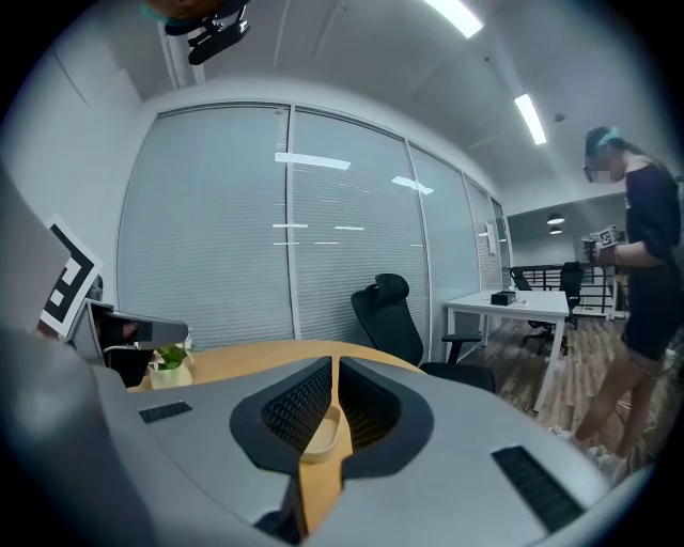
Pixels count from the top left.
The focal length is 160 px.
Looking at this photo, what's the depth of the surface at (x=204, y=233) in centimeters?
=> 69.5
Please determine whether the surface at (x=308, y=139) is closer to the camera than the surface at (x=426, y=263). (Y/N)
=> Y
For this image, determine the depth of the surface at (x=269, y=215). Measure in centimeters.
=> 82.9
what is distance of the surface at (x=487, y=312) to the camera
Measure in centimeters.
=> 95.1
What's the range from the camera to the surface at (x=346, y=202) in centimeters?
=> 100.4
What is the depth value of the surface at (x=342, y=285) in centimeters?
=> 98.5
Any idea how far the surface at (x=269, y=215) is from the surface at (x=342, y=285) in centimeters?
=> 59.0
